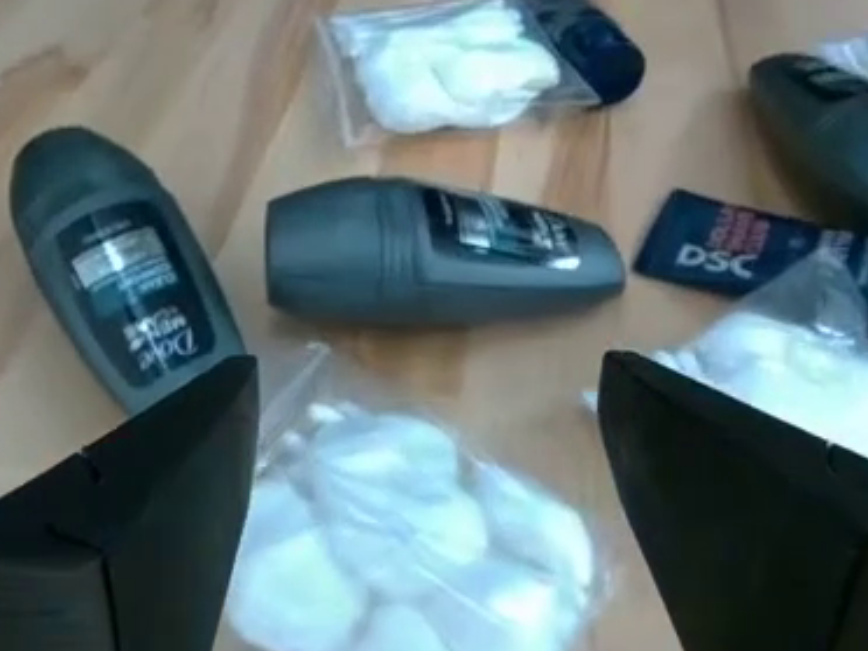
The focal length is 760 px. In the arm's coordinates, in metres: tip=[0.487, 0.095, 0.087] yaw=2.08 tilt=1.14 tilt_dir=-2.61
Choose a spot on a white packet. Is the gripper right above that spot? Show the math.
White packet: pixel (416, 516)
Where the gripper would land: (432, 622)
Offset right in the image ≈ -0.002 m
Offset up in the image ≈ 0.023 m
Image right, in the arm's axes = (cos(yaw), sin(yaw)) = (cos(2.08), sin(2.08)) = (-0.487, 0.873)
Image up, in the arm's axes = (-sin(yaw), cos(yaw)) = (-0.873, -0.487)
Move = offset right × image right + offset up × image up = -0.002 × (-0.487, 0.873) + 0.023 × (-0.873, -0.487) = (-0.019, -0.013) m
Target = tip + move = (0.487, 0.095) + (-0.019, -0.013) = (0.468, 0.082) m
Distance to move = √((-0.019)² + (-0.013)²) = 0.023 m
Lined up (within 0.02 m)? 0.023 ≥ 0.02, so no
